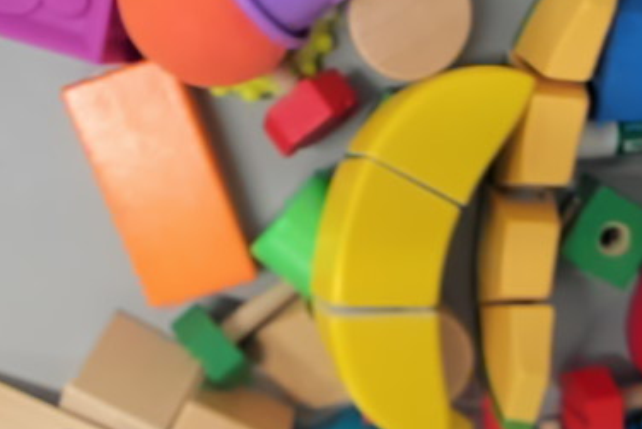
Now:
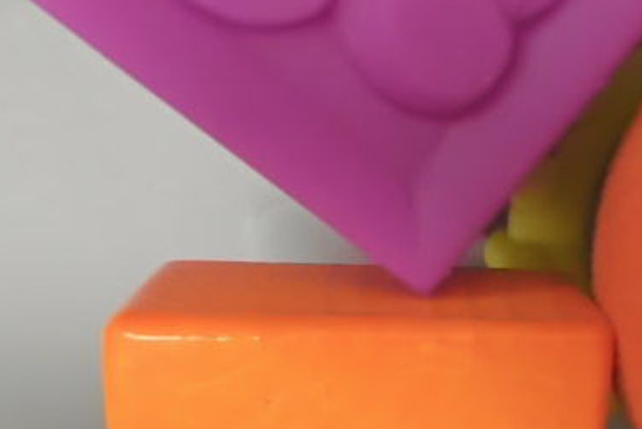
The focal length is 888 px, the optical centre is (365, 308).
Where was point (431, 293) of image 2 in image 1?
[100, 63]
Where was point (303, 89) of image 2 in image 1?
[42, 24]
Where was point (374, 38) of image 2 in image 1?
[52, 4]
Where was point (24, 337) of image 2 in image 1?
[31, 169]
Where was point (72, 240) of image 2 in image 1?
[31, 125]
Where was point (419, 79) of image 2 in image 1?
[67, 9]
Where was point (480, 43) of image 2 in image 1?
out of view
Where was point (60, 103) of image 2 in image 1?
[6, 77]
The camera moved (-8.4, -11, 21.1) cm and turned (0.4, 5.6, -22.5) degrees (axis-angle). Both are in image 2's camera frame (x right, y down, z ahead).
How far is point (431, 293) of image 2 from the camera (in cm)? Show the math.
In image 1: (100, 63)
Lens distortion: small
Without the rotation = (100, 63) rotated by (-0.4, -5.6, 22.5) degrees = (123, -39)
Parallax in y = -39 − 293 = -332 px
Pixels from centre = -39 − 308 = -347 px
Depth = (focal length × move down − pixels from centre × move ahead) / parallax = (888 × (-11) − (-347) × 21.1) / (-332) = (-9768 − (-7321.7)) / (-332) = -2446.3 / (-332) = 7.4 cm
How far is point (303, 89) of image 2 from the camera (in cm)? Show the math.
In image 1: (42, 24)
Lens distortion: too large to triangulate
Depth by eye ≈ 7.4 cm
